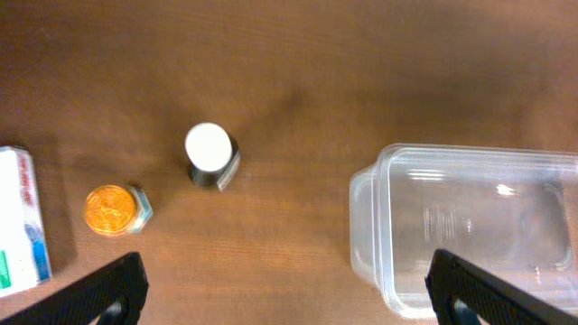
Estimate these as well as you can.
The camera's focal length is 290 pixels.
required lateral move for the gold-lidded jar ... left
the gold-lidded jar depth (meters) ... 0.239
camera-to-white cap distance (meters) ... 0.203
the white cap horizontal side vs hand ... left
